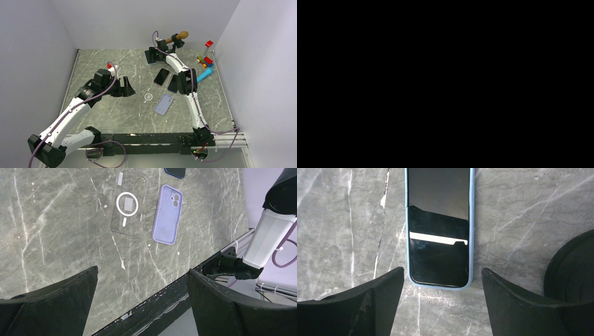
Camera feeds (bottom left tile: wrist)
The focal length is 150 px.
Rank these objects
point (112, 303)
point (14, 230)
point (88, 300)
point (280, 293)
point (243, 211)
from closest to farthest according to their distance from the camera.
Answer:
point (88, 300) < point (14, 230) < point (112, 303) < point (243, 211) < point (280, 293)

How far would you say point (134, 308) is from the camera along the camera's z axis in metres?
0.388

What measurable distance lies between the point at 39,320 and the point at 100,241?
27.0cm

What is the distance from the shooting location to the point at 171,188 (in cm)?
40.3

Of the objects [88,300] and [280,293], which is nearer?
[88,300]

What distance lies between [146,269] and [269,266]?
0.638 m

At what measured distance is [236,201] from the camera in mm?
596

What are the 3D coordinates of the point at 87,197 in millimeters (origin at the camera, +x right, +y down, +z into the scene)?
(-124, -112, 307)

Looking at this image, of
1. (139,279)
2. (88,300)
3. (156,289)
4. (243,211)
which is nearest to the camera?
(88,300)

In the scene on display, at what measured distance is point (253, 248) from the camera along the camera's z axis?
391 mm

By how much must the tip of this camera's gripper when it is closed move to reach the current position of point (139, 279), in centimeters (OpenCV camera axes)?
(-1.7, 5.1, 24.0)

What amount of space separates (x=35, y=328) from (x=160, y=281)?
372mm

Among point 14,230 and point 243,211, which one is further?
point 243,211

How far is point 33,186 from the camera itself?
25.9cm

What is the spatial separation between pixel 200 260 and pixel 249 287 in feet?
1.280

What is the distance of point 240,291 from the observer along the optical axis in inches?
26.25

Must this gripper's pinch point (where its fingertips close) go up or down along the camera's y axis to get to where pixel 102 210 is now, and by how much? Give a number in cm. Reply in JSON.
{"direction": "up", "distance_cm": 10.9}

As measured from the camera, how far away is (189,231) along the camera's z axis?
1.539 ft

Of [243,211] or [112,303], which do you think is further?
[243,211]

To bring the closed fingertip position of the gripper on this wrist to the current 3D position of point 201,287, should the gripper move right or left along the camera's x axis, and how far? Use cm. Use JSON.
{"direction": "right", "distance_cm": 4.4}

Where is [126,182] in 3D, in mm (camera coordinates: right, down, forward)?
(-49, -162, 348)

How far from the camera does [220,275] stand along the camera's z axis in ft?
1.808

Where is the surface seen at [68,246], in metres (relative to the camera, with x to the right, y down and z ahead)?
(-0.158, -0.013, 0.296)

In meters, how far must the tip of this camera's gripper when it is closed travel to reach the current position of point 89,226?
0.214

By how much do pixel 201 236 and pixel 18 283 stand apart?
0.485 meters

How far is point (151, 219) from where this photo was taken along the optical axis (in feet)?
1.287

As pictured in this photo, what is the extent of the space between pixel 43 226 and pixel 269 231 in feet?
1.526
